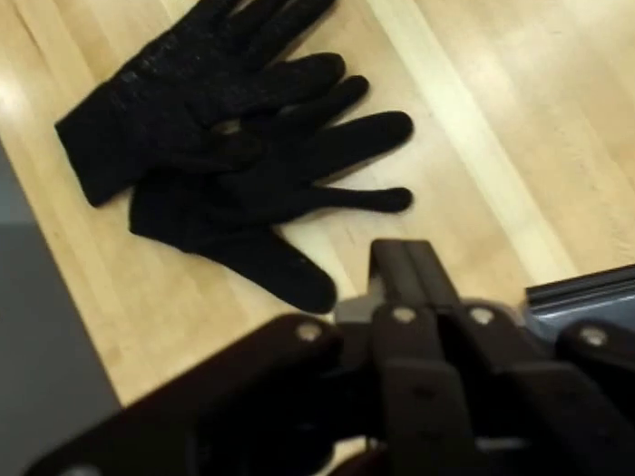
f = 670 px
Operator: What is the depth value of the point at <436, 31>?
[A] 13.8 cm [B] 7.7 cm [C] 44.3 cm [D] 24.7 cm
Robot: [C] 44.3 cm
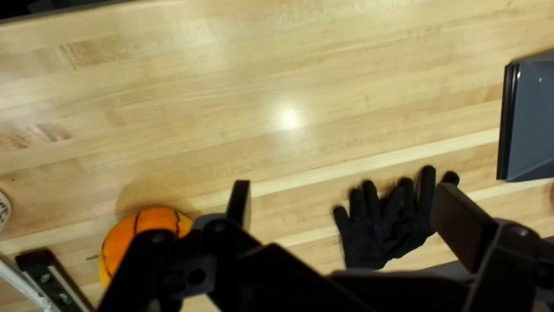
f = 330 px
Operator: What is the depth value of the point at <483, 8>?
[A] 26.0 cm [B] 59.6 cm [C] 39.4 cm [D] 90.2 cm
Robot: [C] 39.4 cm
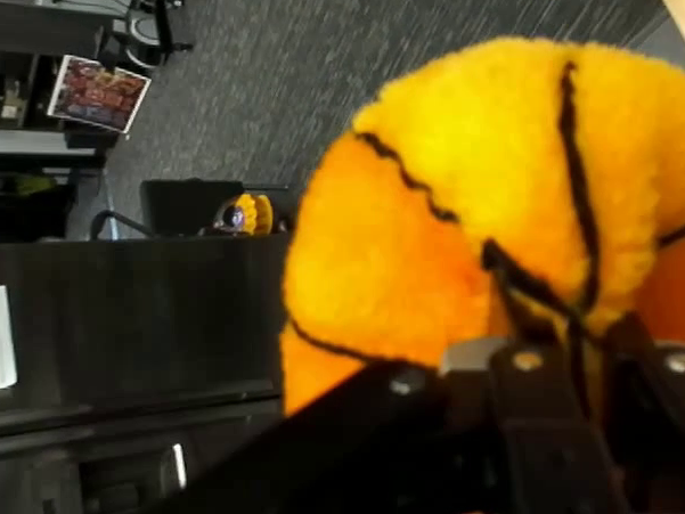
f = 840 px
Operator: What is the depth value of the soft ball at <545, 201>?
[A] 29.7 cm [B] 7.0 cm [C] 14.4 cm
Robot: [C] 14.4 cm
